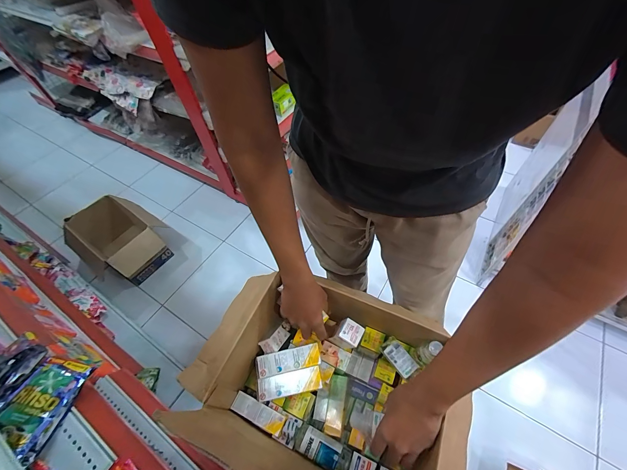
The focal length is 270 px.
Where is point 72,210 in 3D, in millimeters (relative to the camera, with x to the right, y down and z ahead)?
(-1593, -162, 1810)

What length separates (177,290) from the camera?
1.298 metres

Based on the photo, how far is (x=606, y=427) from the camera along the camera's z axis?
3.471ft

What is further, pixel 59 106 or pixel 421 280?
pixel 59 106

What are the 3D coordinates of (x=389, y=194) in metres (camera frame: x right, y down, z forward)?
(0.120, -0.064, 0.433)

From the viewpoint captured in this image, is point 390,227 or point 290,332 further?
point 290,332

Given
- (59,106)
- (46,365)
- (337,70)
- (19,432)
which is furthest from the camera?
(59,106)

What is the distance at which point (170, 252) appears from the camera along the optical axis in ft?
4.521

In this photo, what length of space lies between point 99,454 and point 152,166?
1.805 metres

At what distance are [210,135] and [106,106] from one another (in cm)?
131.5

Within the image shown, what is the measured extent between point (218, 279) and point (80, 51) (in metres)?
1.540

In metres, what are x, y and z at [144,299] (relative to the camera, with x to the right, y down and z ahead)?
(-0.769, 0.292, 1.250)

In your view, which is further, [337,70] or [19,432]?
[19,432]

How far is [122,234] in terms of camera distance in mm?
1506

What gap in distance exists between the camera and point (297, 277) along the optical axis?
17.08 inches

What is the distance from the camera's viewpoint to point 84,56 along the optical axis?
1592mm

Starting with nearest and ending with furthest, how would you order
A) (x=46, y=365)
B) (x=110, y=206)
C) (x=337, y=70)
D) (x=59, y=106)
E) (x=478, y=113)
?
(x=478, y=113) < (x=337, y=70) < (x=46, y=365) < (x=110, y=206) < (x=59, y=106)

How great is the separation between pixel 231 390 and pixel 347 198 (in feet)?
1.342

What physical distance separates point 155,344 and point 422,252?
1.057 metres

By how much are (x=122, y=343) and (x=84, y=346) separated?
0.396 meters

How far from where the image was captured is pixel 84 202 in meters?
1.914

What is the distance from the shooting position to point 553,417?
3.427 feet

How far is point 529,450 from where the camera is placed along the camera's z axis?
102.5cm
